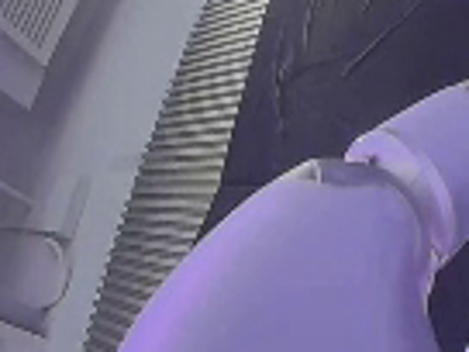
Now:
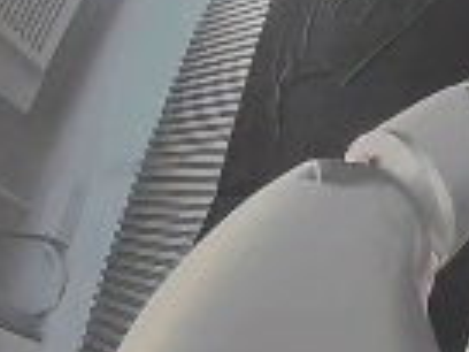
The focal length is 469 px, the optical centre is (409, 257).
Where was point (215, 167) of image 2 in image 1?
[218, 158]
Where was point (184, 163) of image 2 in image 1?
[186, 156]
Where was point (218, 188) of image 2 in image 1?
[222, 178]
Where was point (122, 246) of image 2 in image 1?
[126, 239]
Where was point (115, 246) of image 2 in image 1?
[119, 239]
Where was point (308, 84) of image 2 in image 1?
[310, 74]
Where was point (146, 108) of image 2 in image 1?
[148, 102]
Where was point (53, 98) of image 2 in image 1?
[54, 94]
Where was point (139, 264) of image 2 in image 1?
[145, 257]
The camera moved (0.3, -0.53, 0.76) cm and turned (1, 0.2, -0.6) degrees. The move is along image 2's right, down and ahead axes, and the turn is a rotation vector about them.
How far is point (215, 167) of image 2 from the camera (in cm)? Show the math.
In image 1: (218, 158)
Lens distortion: too large to triangulate
Estimated depth ≈ 113.0 cm
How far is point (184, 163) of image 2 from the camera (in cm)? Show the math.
In image 1: (186, 156)
Lens distortion: too large to triangulate
Estimated depth ≈ 119.0 cm
